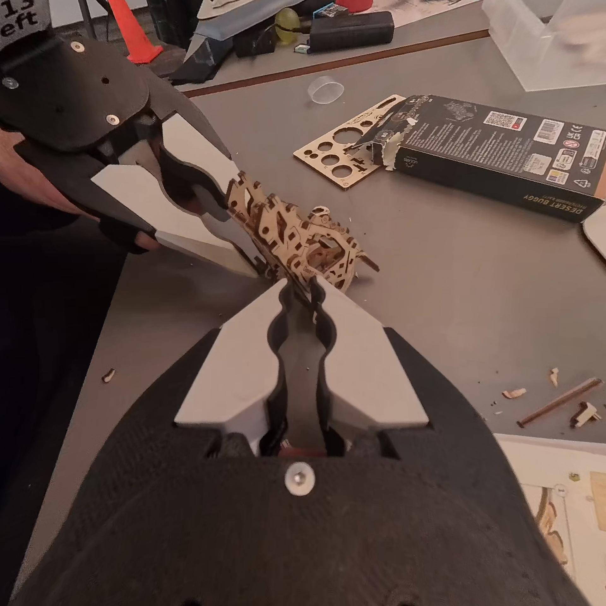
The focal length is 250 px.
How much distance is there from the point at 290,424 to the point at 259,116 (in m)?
0.388

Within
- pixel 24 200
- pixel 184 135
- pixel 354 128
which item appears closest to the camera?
pixel 184 135

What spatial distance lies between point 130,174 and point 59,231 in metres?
0.226

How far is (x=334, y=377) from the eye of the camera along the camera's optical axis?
0.075 m

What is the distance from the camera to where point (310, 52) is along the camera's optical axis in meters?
0.422

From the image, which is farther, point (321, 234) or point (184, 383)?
point (321, 234)

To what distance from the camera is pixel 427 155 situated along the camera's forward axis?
228 millimetres

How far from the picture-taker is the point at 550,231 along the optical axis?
203 mm

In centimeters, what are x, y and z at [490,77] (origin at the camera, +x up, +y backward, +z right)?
(28.6, -32.2, 23.8)

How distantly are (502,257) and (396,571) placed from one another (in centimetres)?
22.5

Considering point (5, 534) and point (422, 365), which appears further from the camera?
point (5, 534)

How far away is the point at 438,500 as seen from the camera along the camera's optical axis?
0.047m

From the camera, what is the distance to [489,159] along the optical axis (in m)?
0.213

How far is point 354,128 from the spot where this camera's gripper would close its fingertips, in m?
0.252

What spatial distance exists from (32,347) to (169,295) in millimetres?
114

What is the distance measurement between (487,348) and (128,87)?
271 mm

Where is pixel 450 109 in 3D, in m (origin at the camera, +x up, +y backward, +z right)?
(0.192, -0.252, 0.147)

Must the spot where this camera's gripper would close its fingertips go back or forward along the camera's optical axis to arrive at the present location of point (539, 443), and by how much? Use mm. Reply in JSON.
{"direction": "back", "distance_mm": 23}

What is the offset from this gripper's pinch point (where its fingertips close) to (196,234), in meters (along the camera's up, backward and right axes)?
(0.027, -0.002, -0.065)

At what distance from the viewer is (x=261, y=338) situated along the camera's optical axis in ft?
0.293

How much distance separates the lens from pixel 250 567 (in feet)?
0.129

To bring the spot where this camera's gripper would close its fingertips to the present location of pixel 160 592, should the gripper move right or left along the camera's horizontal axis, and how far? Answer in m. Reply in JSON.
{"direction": "left", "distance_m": 0.021}

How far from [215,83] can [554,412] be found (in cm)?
57.7

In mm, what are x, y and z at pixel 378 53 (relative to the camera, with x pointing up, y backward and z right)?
(386, -393, 117)

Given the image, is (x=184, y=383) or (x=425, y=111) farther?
(x=425, y=111)

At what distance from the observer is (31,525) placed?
0.152 metres

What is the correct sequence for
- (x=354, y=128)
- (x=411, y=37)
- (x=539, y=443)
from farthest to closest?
(x=411, y=37)
(x=354, y=128)
(x=539, y=443)
